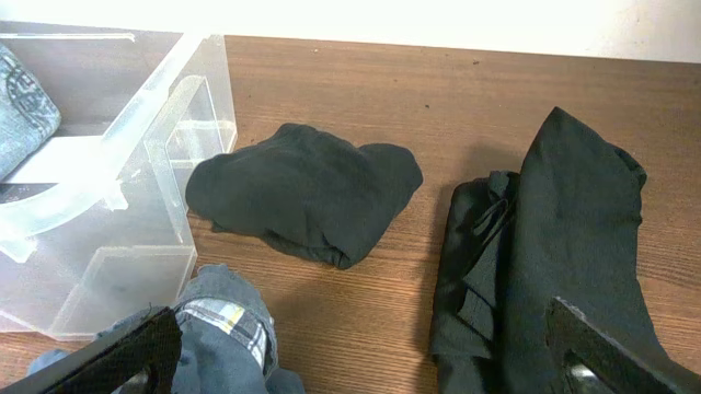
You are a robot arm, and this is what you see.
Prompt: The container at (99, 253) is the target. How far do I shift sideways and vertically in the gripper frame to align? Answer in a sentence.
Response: You'd move 12.4 centimetres left and 2.8 centimetres down.

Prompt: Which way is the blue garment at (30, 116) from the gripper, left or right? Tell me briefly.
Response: Left!

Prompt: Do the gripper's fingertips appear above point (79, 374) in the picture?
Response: Yes.

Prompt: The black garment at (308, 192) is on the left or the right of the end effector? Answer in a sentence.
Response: Pretty sure it's left.

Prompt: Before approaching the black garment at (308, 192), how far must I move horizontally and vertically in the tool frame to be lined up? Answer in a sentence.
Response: You'd move 3.1 centimetres left and 3.8 centimetres down.

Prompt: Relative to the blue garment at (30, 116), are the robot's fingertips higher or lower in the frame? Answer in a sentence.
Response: The robot's fingertips are lower in the frame.

